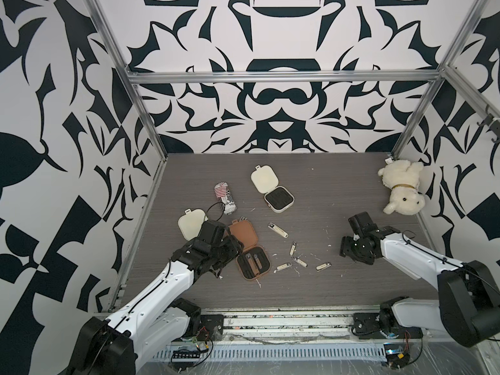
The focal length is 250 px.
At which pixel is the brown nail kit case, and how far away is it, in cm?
(253, 263), 86.7 cm
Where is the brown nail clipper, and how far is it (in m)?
(248, 256), 0.882 m
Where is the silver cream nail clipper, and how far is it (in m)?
(277, 229), 0.964 m
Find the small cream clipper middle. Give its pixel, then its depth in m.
(301, 262), 0.880 m
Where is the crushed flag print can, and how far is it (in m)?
(221, 190), 1.050 m
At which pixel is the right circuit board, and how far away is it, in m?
(396, 358), 0.721 m
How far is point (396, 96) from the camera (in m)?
1.032
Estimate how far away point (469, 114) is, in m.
0.820
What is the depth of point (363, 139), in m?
1.214
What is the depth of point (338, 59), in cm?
91.2
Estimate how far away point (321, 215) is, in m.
1.007
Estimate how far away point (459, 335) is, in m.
0.437
